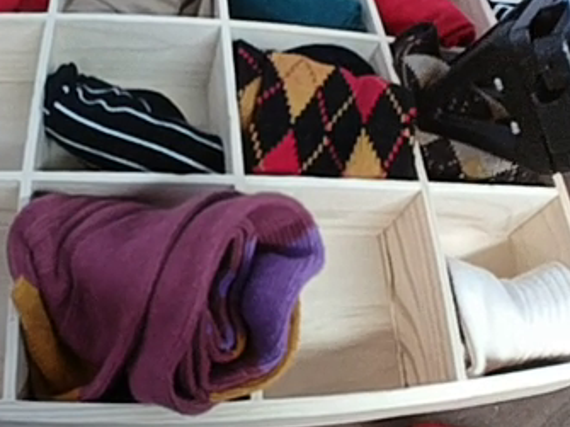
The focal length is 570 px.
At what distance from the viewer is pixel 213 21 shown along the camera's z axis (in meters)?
0.26

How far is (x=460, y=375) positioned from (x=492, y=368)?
2.7 centimetres

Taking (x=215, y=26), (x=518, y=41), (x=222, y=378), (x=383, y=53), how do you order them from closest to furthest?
(x=222, y=378) → (x=518, y=41) → (x=215, y=26) → (x=383, y=53)

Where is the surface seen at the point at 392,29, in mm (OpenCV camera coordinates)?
(63, -104, 312)

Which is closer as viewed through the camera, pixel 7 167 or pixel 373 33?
pixel 7 167

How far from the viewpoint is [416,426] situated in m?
0.25

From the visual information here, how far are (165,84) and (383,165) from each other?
11.6 centimetres

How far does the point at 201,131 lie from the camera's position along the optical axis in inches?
9.69

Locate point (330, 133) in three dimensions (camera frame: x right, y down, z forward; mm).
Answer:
(20, -34, 246)

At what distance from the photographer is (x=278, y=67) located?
0.821 feet

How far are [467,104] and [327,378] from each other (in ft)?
0.45

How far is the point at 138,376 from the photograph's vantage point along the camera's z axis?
0.534 feet

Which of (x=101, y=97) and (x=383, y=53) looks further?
(x=383, y=53)

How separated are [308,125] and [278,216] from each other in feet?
0.26

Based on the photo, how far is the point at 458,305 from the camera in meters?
0.23

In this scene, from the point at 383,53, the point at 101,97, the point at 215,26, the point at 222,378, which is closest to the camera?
the point at 222,378

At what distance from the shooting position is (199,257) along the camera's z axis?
0.530 ft

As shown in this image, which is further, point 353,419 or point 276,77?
point 276,77

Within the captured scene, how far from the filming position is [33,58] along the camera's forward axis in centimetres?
25.3

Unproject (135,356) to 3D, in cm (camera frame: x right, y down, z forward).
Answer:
(-4.5, 4.4, 16.6)

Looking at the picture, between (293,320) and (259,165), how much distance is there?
85mm

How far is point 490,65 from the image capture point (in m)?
0.22

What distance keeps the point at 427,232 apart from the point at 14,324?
0.545 feet
